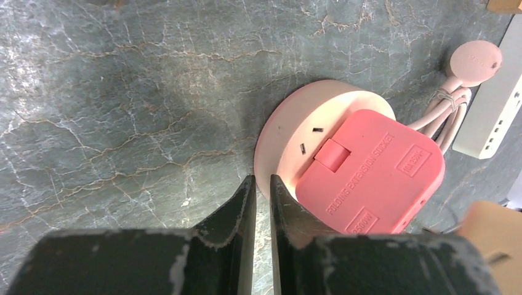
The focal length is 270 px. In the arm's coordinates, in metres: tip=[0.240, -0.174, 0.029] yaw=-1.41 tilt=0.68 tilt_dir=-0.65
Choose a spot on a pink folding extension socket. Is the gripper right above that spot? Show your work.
Pink folding extension socket: pixel (374, 174)
Spot straight below the gripper: (241, 163)
Error right in the picture: about 0.041 m
Error up in the picture: about 0.013 m (measured parallel to the ground, though from here the point appears below the landing spot)
Picture right, in the arm's axes = (cos(yaw), sin(yaw)) = (cos(-1.41), sin(-1.41)) = (0.160, -0.987)
Picture up, in the arm's axes = (-sin(yaw), cos(yaw)) = (0.987, 0.160)
Move = error right * picture right + error up * picture up = 0.041 * (0.160, -0.987) + 0.013 * (0.987, 0.160) = (0.019, -0.038) m
New position = tip + move = (0.240, -0.174) + (0.019, -0.038) = (0.259, -0.212) m
Length of the move = sqrt(0.019^2 + (-0.038)^2) = 0.042 m
Lined up (within 0.02 m)? 0.042 >= 0.02, so no
